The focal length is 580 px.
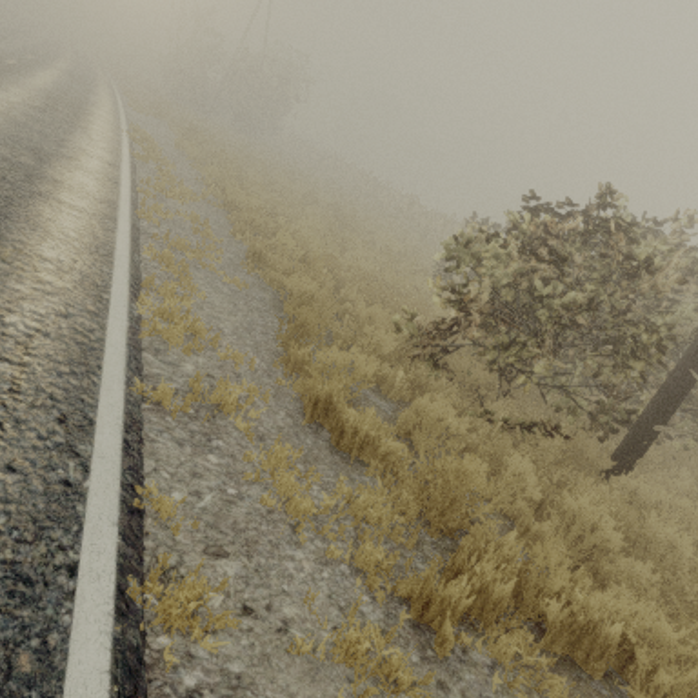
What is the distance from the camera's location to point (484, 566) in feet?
12.4

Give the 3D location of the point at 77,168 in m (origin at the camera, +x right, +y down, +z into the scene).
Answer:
(-4.46, -2.98, 9.19)

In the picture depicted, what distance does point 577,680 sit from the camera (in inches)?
149

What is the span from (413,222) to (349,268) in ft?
52.7

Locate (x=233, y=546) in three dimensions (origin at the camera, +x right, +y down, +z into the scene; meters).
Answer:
(-0.68, 1.13, 3.44)

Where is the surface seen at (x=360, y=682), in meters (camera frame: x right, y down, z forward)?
(0.05, 1.61, 2.96)

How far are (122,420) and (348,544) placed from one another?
169cm

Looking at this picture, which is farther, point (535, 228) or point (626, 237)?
point (535, 228)

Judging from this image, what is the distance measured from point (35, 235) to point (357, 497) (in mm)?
4175

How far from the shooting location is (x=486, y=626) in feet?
12.5

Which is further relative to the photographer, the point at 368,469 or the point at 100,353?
the point at 368,469

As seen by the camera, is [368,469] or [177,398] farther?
[368,469]

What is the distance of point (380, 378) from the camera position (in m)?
6.95

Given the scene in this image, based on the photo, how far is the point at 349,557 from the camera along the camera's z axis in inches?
151

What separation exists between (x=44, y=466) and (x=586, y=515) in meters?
4.29

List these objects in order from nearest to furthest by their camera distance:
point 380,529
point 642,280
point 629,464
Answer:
point 380,529, point 642,280, point 629,464

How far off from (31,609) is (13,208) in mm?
5204

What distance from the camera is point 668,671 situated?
3.95m

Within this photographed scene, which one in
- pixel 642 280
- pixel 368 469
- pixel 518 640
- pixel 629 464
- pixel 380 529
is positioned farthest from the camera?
pixel 629 464

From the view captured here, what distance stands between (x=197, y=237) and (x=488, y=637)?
7.55m

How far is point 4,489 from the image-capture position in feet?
9.14
